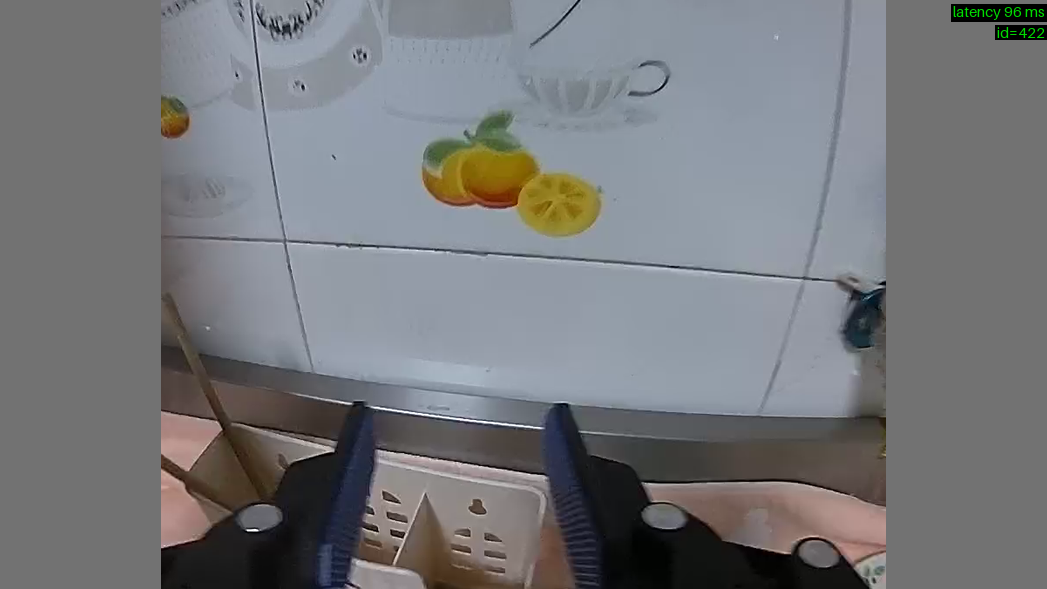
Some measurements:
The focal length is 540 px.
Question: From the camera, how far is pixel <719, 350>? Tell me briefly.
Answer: Estimated at 33.0cm.

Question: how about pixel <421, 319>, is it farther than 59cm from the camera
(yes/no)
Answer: No

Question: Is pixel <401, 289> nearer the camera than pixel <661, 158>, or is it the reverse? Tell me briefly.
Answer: That would be pixel <661, 158>.

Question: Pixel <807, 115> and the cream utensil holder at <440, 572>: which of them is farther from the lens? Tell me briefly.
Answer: I think the cream utensil holder at <440, 572>.

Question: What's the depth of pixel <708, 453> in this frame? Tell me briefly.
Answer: 34.3cm from the camera.

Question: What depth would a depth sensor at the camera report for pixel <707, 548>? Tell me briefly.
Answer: 7.6cm or so.

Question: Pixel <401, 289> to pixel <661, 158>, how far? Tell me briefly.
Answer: I'd say 17.7cm.

